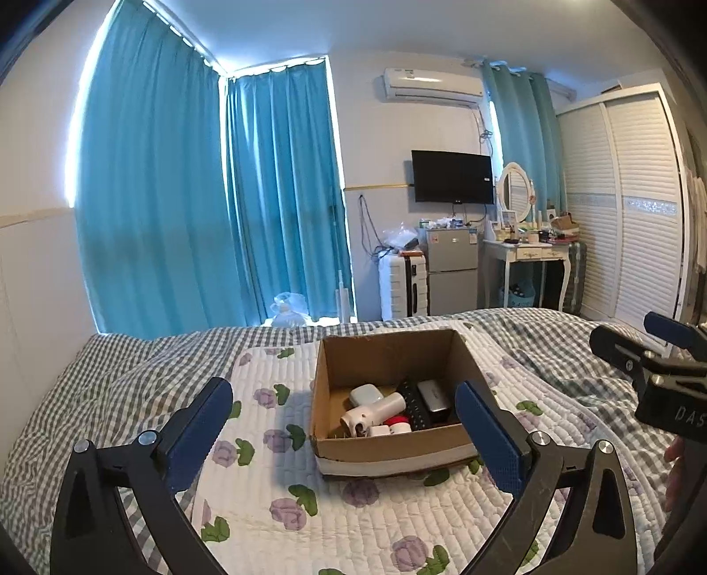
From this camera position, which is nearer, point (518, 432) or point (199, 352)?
point (518, 432)

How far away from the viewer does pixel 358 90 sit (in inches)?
69.73

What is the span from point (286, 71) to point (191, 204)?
156.0 cm

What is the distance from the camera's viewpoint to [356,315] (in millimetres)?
2366

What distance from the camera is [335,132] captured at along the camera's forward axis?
191.6 cm

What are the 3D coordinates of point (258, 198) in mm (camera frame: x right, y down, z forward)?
(-704, -877, 2090)

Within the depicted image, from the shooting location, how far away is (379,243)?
216.6cm

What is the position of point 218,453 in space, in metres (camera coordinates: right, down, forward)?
(-0.160, 0.193, 0.284)

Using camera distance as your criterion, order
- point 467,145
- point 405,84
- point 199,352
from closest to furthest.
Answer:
point 199,352 → point 405,84 → point 467,145

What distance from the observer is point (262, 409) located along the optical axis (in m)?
0.401

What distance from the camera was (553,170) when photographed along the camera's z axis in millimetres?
1794

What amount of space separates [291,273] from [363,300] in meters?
0.657

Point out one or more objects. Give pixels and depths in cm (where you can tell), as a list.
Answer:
- small white case (366, 394): 41.3 cm
- grey checked cover (110, 376)
- grey lid (435, 395): 37.9 cm
- brown cardboard box (390, 360): 43.5 cm

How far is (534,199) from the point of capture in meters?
1.877

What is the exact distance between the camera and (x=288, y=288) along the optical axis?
234.3 cm

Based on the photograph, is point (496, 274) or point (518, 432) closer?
point (518, 432)

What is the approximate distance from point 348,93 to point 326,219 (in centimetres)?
114.5

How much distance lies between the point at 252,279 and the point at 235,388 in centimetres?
194.6
